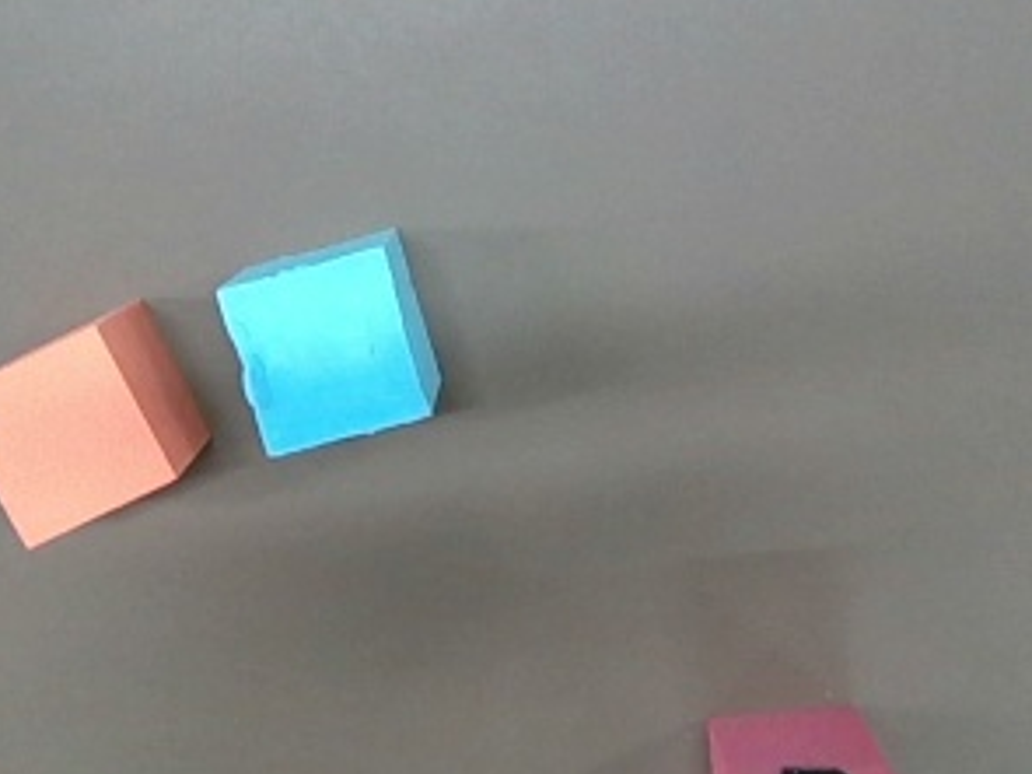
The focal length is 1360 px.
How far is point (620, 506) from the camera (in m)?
0.52
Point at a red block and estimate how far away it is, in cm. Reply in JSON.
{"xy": [813, 740], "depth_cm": 50.9}
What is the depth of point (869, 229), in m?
0.51
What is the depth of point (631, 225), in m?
0.51
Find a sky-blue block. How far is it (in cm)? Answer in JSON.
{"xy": [330, 330], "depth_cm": 44.9}
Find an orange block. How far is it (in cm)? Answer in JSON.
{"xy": [89, 425], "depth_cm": 45.8}
